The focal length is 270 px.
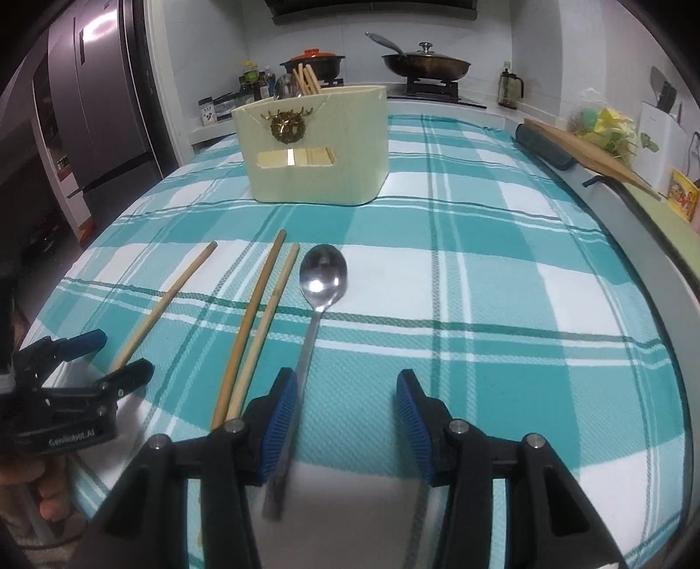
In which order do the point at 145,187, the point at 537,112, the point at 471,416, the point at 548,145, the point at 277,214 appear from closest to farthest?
1. the point at 471,416
2. the point at 277,214
3. the point at 548,145
4. the point at 537,112
5. the point at 145,187

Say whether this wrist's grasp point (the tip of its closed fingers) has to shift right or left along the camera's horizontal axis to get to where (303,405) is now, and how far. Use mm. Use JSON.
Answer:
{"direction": "left", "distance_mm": 24}

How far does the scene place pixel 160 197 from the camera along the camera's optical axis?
39.9 cm

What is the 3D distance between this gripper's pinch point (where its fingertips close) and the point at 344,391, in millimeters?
18

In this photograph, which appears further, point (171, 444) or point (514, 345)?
point (514, 345)

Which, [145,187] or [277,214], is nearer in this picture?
[277,214]

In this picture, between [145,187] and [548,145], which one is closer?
[548,145]

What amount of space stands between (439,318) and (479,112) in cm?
70.1

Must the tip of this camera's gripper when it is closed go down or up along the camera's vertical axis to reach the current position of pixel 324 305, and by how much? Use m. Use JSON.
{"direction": "up", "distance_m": 0.035}

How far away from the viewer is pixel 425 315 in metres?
0.17

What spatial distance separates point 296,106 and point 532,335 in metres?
0.27

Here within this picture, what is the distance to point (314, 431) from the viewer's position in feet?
0.42

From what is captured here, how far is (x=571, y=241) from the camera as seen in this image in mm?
213

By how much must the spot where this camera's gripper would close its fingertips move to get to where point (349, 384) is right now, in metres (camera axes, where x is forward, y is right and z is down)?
(0.015, 0.001, 0.009)

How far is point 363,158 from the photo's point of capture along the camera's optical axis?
0.784 feet

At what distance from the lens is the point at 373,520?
3.68 inches

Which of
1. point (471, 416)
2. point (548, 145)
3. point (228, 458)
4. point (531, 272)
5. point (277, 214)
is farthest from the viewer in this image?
point (548, 145)

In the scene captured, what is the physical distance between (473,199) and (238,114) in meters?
0.28

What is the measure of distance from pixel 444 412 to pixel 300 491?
0.261 feet

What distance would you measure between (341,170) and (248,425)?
0.24m

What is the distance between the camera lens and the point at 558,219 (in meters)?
0.24

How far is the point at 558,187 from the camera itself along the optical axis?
0.31 metres

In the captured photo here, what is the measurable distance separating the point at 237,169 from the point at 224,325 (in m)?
0.37

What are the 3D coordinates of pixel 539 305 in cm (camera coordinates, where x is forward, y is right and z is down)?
(16.4, 14.6, 0.2)

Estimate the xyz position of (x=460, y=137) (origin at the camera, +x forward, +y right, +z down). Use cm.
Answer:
(47.0, 25.2, -36.2)

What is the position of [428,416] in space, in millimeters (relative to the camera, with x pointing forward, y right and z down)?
(86, 29, 40)

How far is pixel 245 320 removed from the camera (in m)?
0.18
